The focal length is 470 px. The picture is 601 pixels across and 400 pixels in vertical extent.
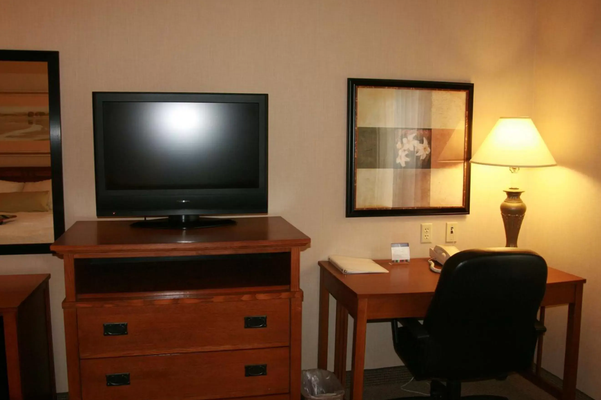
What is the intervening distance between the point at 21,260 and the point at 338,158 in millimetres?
1588

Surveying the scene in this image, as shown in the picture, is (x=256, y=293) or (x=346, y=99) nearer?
(x=256, y=293)

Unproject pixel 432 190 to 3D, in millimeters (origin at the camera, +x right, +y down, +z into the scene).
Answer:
(707, -53, 2547)

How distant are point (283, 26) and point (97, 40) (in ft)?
2.84

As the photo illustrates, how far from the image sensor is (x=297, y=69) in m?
2.35

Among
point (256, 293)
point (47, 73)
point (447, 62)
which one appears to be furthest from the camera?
point (447, 62)

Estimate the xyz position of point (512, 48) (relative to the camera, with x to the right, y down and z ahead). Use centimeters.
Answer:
(116, -83, 261)

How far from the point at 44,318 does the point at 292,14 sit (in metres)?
1.82

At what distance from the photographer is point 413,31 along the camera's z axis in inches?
97.3

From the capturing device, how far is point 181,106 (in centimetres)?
206

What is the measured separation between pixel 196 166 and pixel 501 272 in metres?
1.31

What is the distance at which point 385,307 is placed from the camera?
6.34 ft

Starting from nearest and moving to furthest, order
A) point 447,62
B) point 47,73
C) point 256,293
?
1. point 256,293
2. point 47,73
3. point 447,62

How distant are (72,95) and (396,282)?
5.51 feet

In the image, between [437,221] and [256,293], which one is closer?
[256,293]

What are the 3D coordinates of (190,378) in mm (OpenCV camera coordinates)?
(-421, 681, 1805)

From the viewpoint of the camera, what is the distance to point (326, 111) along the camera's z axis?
240 cm

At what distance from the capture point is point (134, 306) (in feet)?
5.72

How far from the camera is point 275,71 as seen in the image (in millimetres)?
2333

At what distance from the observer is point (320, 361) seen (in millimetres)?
2427

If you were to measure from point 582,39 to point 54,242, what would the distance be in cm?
256

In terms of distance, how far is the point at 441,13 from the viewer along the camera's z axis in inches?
98.3

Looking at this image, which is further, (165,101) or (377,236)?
(377,236)
